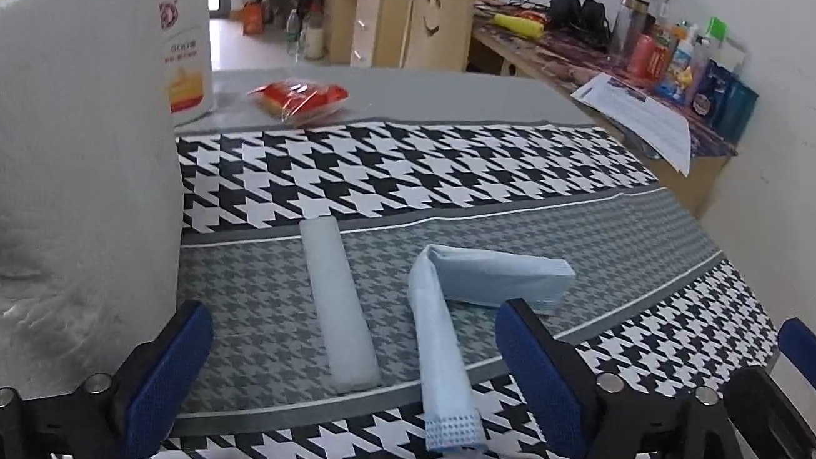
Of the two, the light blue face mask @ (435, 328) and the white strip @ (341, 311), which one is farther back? The white strip.
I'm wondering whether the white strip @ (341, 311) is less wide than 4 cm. Yep.
